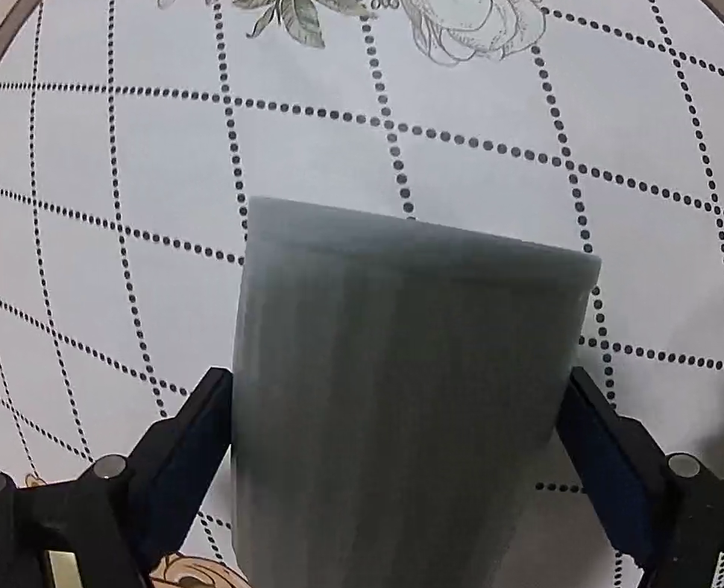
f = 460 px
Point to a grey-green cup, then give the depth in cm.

x=398, y=411, 7.7 centimeters

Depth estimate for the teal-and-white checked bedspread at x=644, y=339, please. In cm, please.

Teal-and-white checked bedspread not visible

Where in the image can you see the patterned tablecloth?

x=315, y=98

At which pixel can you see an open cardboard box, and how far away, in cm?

No open cardboard box visible

